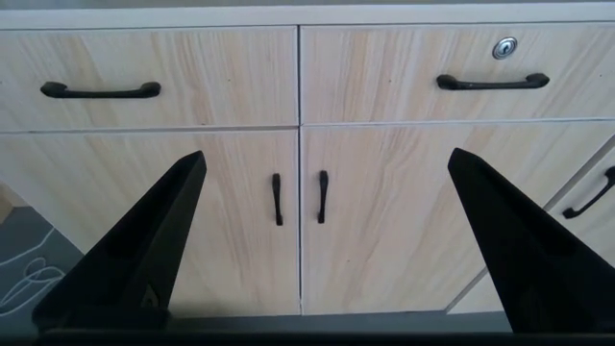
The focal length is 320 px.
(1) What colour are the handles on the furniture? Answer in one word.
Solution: Black
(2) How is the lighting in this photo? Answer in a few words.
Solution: Fairly even, slightly dim light
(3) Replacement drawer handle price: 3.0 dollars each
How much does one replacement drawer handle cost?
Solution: One replacement drawer handle costs 3.0 dollars.
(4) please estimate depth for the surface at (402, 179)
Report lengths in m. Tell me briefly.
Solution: About 0.521 metres.
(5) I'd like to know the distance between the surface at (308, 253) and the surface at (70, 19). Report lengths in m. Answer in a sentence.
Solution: My estimate is 0.578 metres.
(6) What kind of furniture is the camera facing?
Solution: The camera is facing a cabinet with drawers on top and doors below.
